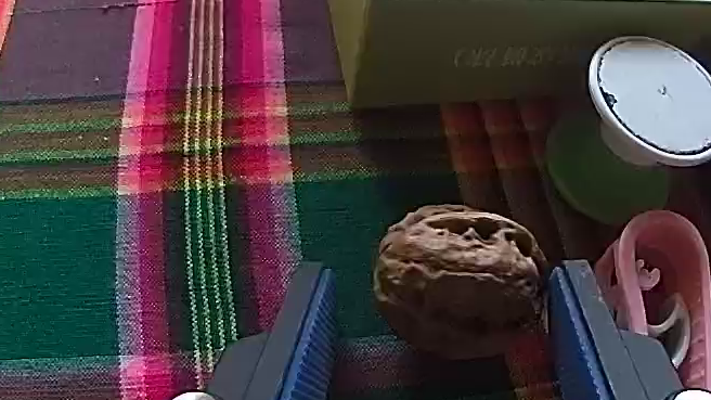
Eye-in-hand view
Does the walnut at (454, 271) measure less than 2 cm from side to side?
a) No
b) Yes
a) No
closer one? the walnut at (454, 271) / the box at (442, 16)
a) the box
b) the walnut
b) the walnut
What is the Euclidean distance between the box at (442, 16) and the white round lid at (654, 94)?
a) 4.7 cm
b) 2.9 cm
a) 4.7 cm
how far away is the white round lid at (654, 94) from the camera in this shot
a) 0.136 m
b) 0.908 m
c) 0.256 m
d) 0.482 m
a) 0.136 m
